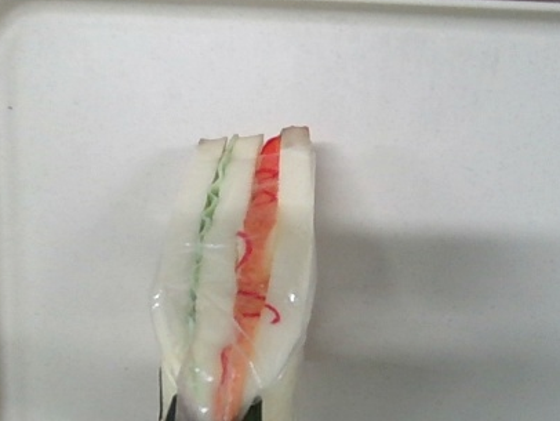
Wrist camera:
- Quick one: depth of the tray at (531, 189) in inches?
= 9.6
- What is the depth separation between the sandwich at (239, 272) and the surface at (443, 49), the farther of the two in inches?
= 2.8
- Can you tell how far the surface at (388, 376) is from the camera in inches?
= 10.1
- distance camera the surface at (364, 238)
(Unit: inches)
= 9.8
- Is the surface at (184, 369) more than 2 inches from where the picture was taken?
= yes
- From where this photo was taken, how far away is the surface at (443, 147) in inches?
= 9.5
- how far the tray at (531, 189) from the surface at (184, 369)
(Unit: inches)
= 7.0
